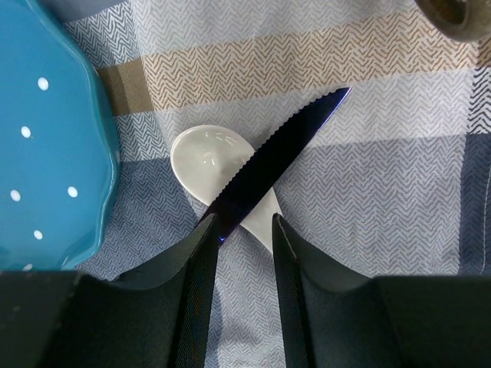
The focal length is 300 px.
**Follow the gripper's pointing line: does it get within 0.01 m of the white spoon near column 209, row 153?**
no

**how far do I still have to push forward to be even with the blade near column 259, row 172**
Roughly 2.1 cm ahead of the tips.

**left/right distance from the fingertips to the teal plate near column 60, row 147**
Looks like 11.4 cm to the left.

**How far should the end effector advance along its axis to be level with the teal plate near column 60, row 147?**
Something like 5.2 cm.

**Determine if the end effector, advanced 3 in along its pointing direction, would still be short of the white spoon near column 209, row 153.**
no

